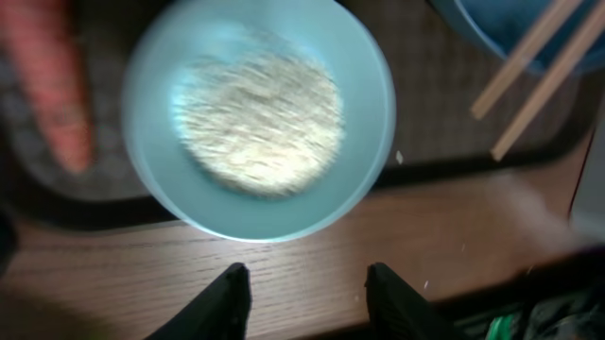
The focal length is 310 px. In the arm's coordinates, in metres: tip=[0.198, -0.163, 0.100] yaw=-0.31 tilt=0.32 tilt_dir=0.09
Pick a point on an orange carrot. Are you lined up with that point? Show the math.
Orange carrot: pixel (43, 52)
Going straight down, the gripper lands at: (257, 179)
Gap right in the image ≈ -0.092 m
Gap up in the image ≈ 0.067 m
Image right, in the arm's axes = (cos(yaw), sin(yaw)) = (cos(-0.31), sin(-0.31)) = (0.952, -0.305)
Image up, in the arm's axes = (-sin(yaw), cos(yaw)) = (0.305, 0.952)
Move = gap right × image right + gap up × image up = -0.092 × (0.952, -0.305) + 0.067 × (0.305, 0.952) = (-0.067, 0.092) m
Goal = tip + move = (0.198, -0.163) + (-0.067, 0.092) = (0.131, -0.071) m
Distance to move = √((-0.067)² + 0.092²) = 0.114 m
Lined up (within 0.02 m)? 0.114 ≥ 0.02, so no
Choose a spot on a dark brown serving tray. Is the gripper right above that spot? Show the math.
Dark brown serving tray: pixel (97, 201)
Going straight down, the gripper lands at: (257, 179)
Gap right in the image ≈ -0.089 m
Gap up in the image ≈ -0.012 m
Image right, in the arm's axes = (cos(yaw), sin(yaw)) = (cos(-0.31), sin(-0.31)) = (0.952, -0.305)
Image up, in the arm's axes = (-sin(yaw), cos(yaw)) = (0.305, 0.952)
Move = gap right × image right + gap up × image up = -0.089 × (0.952, -0.305) + (-0.012) × (0.305, 0.952) = (-0.088, 0.016) m
Goal = tip + move = (0.198, -0.163) + (-0.088, 0.016) = (0.110, -0.147) m
Distance to move = √((-0.088)² + 0.016²) = 0.089 m
Lined up (within 0.02 m)? 0.089 ≥ 0.02, so no
